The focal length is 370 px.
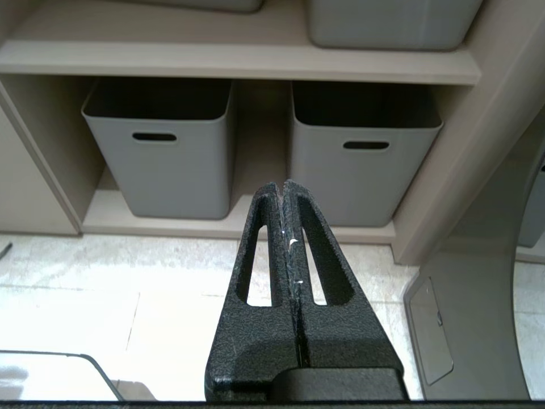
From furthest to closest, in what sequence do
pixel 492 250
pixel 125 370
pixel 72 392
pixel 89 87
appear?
pixel 89 87 → pixel 125 370 → pixel 492 250 → pixel 72 392

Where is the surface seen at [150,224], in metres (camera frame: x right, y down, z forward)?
(-0.268, 0.042, 0.790)

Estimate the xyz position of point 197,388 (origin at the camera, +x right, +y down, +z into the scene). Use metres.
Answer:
(-0.132, 0.324, 0.638)

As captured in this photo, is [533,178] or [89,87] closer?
[533,178]

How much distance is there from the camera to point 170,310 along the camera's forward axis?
2.334ft

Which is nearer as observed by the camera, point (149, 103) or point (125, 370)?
point (125, 370)

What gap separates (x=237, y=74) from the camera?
0.51m

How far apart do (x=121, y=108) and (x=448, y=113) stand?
0.59 m

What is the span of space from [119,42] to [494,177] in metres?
0.56

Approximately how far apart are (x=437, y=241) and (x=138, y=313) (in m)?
0.60

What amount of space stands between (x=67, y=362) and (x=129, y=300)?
301 millimetres

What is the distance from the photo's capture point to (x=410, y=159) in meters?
0.64

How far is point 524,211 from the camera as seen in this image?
0.44m

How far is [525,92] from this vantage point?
472 millimetres

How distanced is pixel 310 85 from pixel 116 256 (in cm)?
56.3

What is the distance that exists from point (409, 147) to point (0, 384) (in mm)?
653

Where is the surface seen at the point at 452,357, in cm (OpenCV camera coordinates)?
(26.9, 22.9, 56.3)

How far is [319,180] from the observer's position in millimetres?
678

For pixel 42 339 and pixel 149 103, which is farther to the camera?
pixel 149 103

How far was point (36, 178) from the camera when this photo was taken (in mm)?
641

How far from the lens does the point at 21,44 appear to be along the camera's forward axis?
1.704 ft

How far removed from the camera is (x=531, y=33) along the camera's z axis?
43.1 cm

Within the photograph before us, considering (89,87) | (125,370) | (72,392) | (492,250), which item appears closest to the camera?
(72,392)
